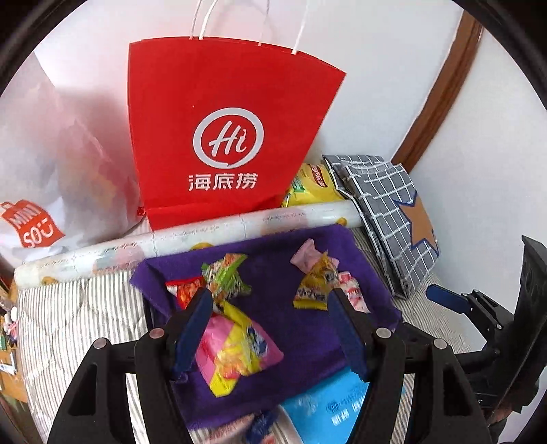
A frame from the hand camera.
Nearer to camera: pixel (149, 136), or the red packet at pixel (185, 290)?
pixel (149, 136)
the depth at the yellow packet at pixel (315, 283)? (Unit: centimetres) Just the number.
26.2
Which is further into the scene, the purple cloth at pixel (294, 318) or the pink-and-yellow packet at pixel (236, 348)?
purple cloth
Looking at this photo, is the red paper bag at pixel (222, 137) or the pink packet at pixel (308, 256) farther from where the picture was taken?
pink packet
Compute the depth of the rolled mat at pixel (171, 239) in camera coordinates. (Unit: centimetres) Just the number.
24.3
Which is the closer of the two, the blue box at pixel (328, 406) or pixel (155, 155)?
blue box at pixel (328, 406)
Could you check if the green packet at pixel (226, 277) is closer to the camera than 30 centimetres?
Yes.
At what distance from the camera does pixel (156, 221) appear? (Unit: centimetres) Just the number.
27.9
